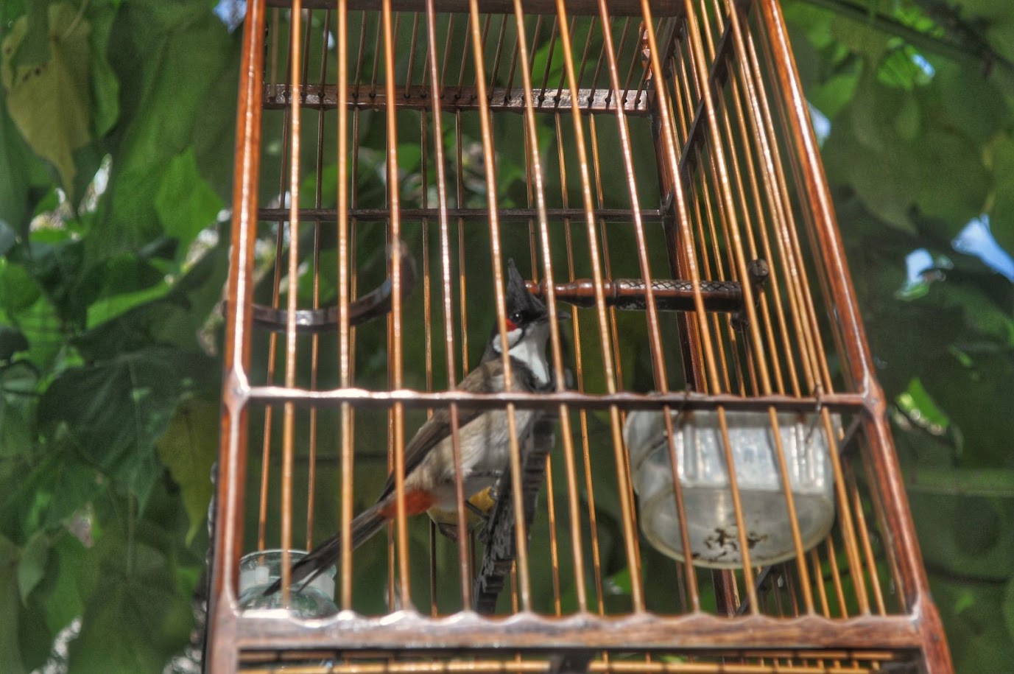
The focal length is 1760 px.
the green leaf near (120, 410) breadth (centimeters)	10
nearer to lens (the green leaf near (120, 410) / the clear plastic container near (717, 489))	clear plastic container
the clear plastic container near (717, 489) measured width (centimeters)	7
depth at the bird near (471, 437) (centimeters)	86
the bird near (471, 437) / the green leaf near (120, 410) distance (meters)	0.25
